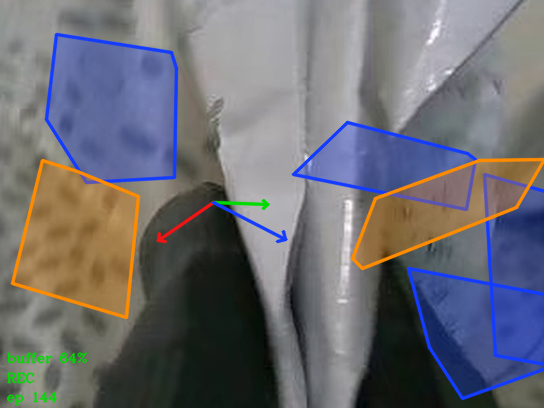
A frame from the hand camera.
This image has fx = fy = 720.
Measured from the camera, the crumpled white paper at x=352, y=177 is 6.6 cm away.
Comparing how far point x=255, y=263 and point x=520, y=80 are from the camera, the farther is point x=520, y=80.
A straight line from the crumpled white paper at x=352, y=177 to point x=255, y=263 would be 1.2 cm long.
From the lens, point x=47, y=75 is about 14.4 cm away.
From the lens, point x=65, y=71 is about 14.7 cm away.
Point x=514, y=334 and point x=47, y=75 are 11.1 cm apart.
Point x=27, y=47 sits 14.6 cm from the camera.
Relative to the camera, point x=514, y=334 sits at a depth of 15.8 cm.
